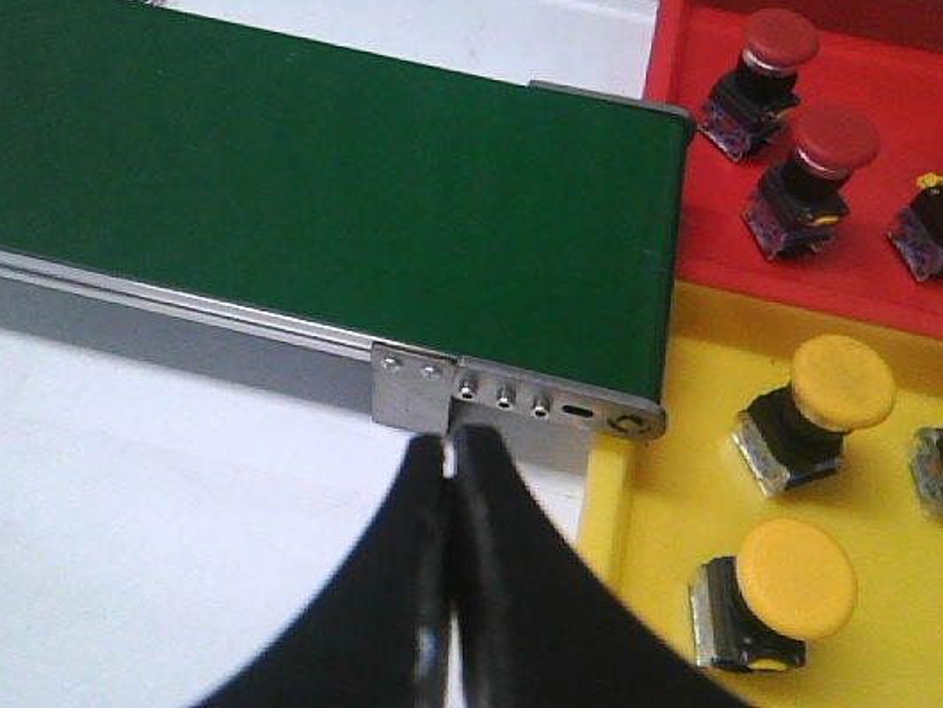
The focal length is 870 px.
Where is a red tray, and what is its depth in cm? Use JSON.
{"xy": [926, 57], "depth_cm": 53.6}
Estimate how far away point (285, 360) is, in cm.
40.2
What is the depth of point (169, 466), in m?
0.37
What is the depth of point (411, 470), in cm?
10.0
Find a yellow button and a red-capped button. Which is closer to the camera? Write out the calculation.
Yellow button: at (796, 573), depth ≈ 28.2 cm
Red-capped button: at (783, 41), depth ≈ 42.6 cm
Comparison: 28.2 < 42.6
Answer: yellow button
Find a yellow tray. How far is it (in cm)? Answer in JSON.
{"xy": [929, 637], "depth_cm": 34.4}
